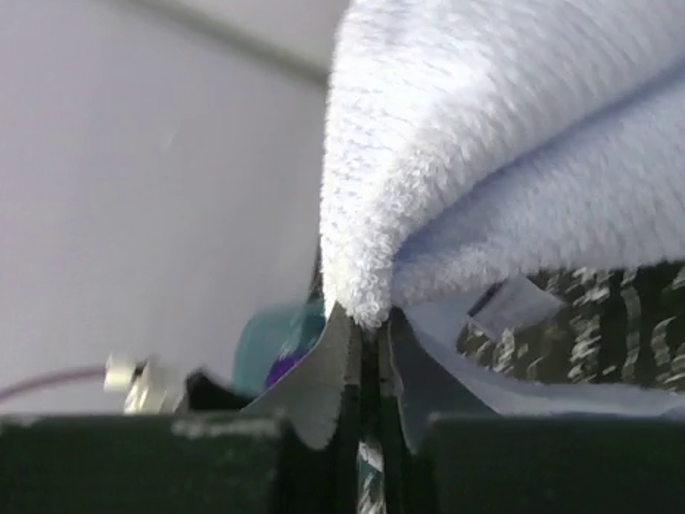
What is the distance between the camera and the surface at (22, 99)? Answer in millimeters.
Its depth is about 789 mm.

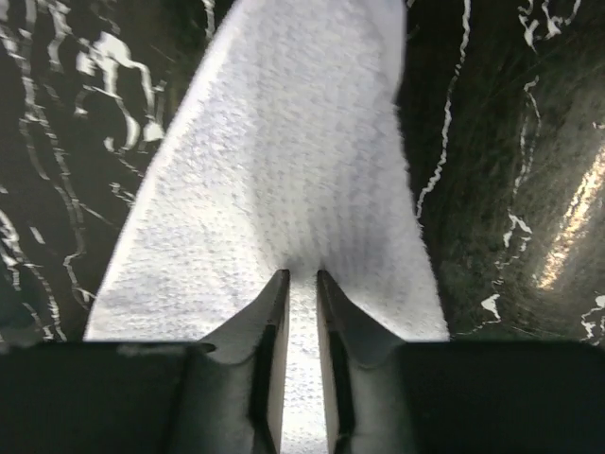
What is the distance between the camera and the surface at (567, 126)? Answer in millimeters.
Its depth is about 105 mm.

